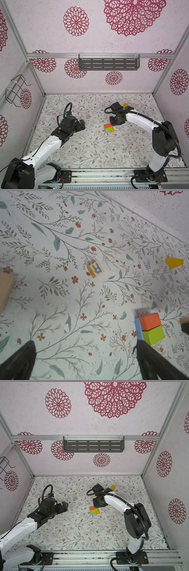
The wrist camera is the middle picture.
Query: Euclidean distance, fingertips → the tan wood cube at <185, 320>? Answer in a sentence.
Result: The separation between the fingertips and the tan wood cube at <185, 320> measures 26.0 cm.
